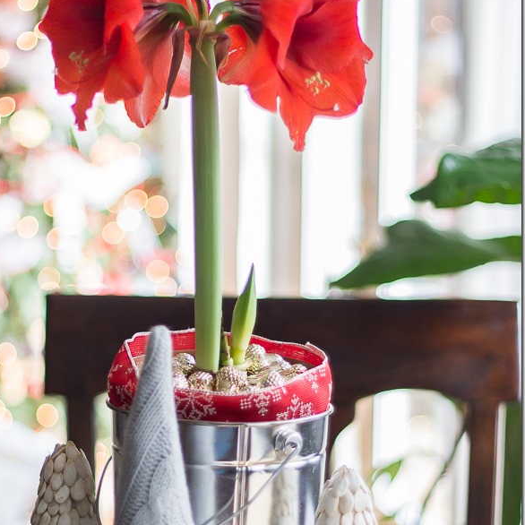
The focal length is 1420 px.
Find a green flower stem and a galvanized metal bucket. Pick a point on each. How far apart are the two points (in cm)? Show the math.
Green flower stem: pixel (207, 203), depth ≈ 123.2 cm
Galvanized metal bucket: pixel (249, 487), depth ≈ 122.8 cm
Offset in the image plane ≈ 24.8 cm
Depth offset = 123.2 - 122.8 = 0.4 cm
Distance = √(offset in the image plane² + depth offset²) = √(24.8² + 0.4²) = 24.8 cm
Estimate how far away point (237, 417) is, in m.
1.21
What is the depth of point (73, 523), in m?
1.31
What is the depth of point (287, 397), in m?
1.22
